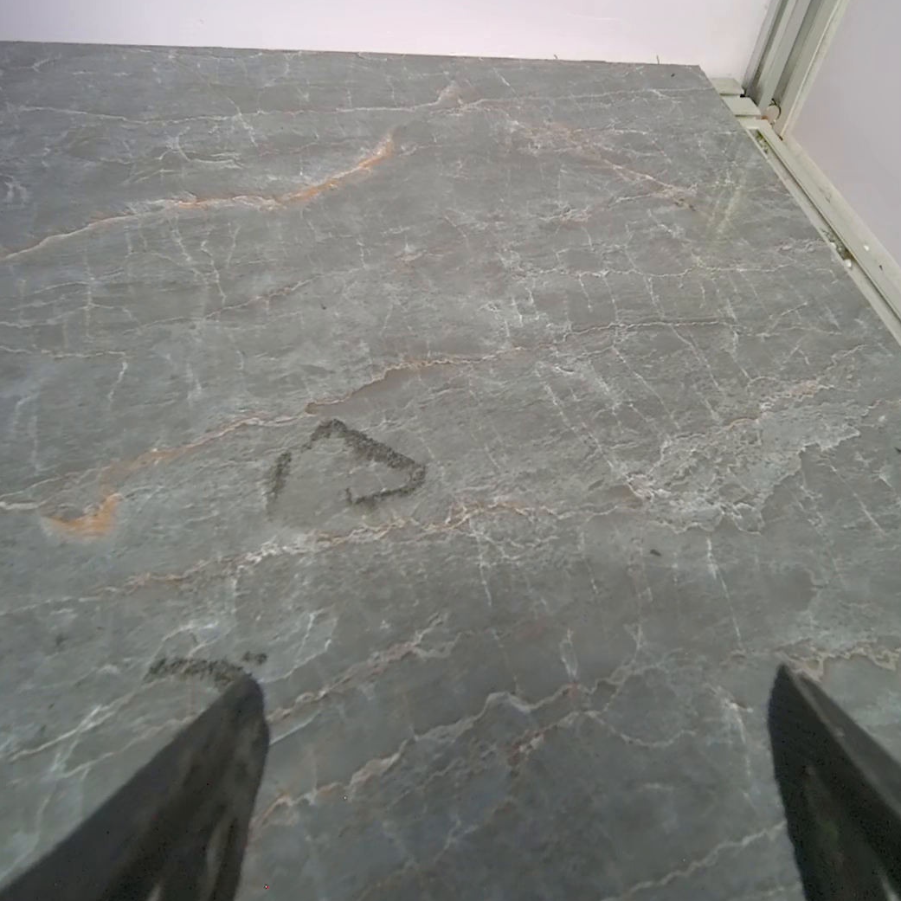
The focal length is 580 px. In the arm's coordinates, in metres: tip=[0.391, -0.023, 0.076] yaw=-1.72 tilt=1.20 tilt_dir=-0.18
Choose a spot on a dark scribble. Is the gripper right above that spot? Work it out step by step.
Dark scribble: at (350, 464)
Spot straight below the gripper: (501, 794)
Offset right in the picture ≈ -0.052 m
Offset up in the picture ≈ 0.085 m
Picture right, in the arm's axes = (cos(yaw), sin(yaw)) = (cos(-1.72), sin(-1.72)) = (-0.149, -0.989)
Picture up, in the arm's axes = (-sin(yaw), cos(yaw)) = (0.989, -0.149)
Move = offset right · picture right + offset up · picture up = -0.052 · (-0.149, -0.989) + 0.085 · (0.989, -0.149) = (0.092, 0.039) m
New position = tip + move = (0.391, -0.023) + (0.092, 0.039) = (0.483, 0.016) m
Length of the move = √(0.092² + 0.039²) = 0.100 m
Lined up (within 0.02 m)? 0.100 ≥ 0.02, so no
